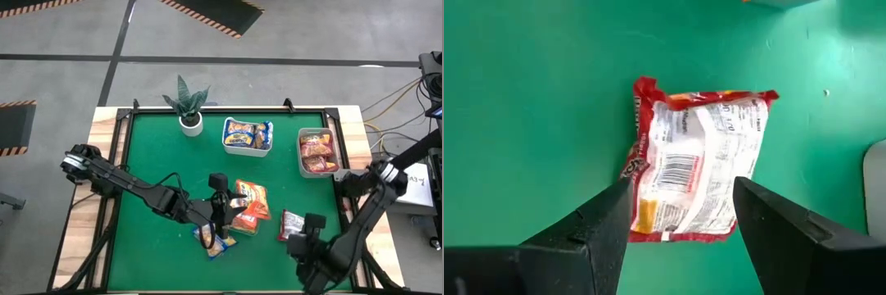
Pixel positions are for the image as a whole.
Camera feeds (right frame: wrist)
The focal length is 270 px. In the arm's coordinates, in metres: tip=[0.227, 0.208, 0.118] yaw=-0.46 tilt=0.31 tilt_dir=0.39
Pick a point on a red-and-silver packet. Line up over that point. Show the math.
Red-and-silver packet: pixel (695, 167)
Going straight down, the gripper lands at: (655, 157)
Offset right in the image ≈ 0.029 m
Offset up in the image ≈ -0.008 m
Image right, in the arm's axes = (cos(yaw), sin(yaw)) = (cos(-0.46), sin(-0.46)) = (0.896, -0.444)
Image up, in the arm's axes = (-sin(yaw), cos(yaw)) = (0.444, 0.896)
Move = offset right * image right + offset up * image up = 0.029 * (0.896, -0.444) + (-0.008) * (0.444, 0.896) = (0.022, -0.020) m
Goal = tip + move = (0.227, 0.208) + (0.022, -0.020) = (0.249, 0.188) m
Distance to move = sqrt(0.022^2 + (-0.020)^2) = 0.030 m
Lined up before moving (within 0.02 m)? 0.030 >= 0.02, so no
